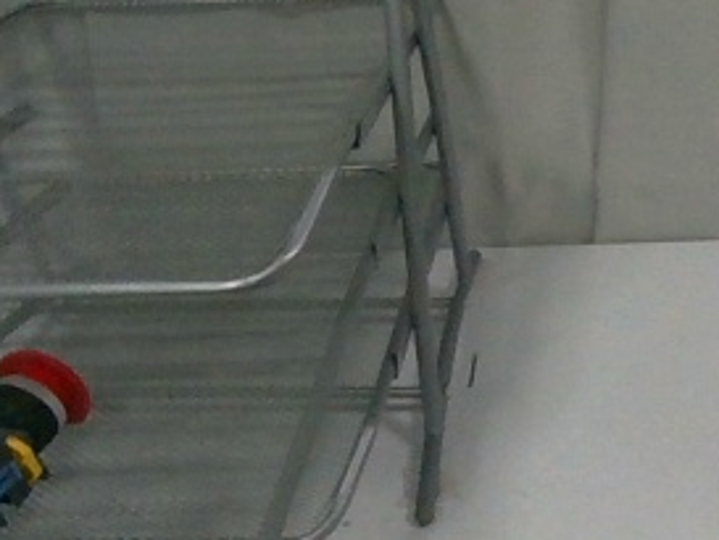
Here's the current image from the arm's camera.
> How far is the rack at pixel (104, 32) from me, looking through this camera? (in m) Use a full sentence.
The rack at pixel (104, 32) is at a depth of 0.679 m.
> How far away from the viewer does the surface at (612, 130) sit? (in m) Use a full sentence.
From the lens, the surface at (612, 130) is about 0.662 m away.
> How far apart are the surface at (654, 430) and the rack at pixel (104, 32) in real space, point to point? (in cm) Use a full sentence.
The vector from the surface at (654, 430) to the rack at pixel (104, 32) has a length of 40.8 cm.
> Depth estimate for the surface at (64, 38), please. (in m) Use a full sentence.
The camera is separated from the surface at (64, 38) by 0.684 m.
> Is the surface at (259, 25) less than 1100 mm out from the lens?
Yep
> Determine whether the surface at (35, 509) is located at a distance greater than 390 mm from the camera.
Yep
